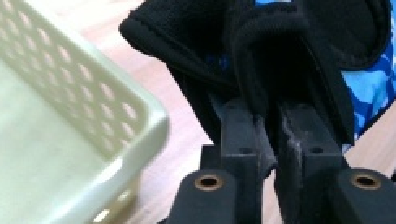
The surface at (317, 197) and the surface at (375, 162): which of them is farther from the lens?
I'd go with the surface at (375, 162).
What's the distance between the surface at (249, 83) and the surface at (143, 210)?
About 5.6 in, straight-line.
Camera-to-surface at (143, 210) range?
Depth: 8.3 in.
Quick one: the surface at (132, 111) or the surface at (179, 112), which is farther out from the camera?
The surface at (179, 112) is the more distant one.
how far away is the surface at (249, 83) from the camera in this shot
Depth: 3.7 in.
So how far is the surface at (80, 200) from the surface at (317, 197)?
~3.5 in
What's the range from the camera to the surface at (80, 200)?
Its depth is about 5.0 in.
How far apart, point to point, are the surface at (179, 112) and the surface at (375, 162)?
Straight line: 6.0 in.
